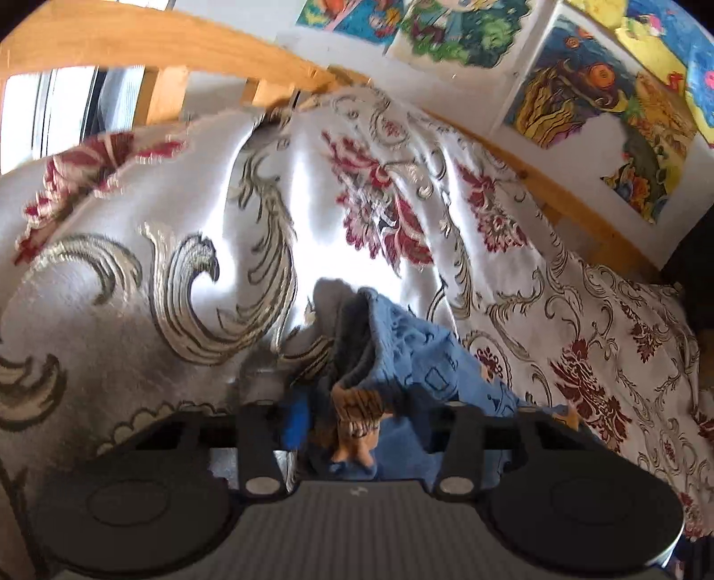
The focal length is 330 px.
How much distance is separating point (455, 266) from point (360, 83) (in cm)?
45.8

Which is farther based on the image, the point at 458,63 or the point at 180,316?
the point at 458,63

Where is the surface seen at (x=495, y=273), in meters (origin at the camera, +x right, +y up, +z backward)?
(0.178, 0.049, -0.412)

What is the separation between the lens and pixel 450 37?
0.545m

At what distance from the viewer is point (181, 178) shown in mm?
125

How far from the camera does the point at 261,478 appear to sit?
0.062 meters

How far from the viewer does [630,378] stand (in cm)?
42.6

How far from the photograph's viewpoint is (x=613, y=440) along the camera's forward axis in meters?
0.285

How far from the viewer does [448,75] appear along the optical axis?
1.961 ft

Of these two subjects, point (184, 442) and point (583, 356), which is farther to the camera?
point (583, 356)

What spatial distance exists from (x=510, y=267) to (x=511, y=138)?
0.432 metres

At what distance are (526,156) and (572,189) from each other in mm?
148

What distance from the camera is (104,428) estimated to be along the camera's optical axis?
0.248 feet

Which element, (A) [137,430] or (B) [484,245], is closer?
(A) [137,430]

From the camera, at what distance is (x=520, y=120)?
0.613m

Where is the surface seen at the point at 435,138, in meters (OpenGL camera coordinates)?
(0.111, 0.255, -0.434)

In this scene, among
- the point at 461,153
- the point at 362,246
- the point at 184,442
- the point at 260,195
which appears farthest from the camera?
the point at 461,153

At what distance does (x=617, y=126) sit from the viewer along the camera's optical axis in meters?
0.542

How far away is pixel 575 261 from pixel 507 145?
1.172 ft

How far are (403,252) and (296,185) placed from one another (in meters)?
0.127

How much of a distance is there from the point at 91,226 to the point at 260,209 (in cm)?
10.3

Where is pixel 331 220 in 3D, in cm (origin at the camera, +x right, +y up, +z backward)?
(-1.9, 6.0, -21.5)

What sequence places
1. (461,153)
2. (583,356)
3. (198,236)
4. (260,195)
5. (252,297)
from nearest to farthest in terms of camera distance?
(198,236)
(252,297)
(260,195)
(583,356)
(461,153)
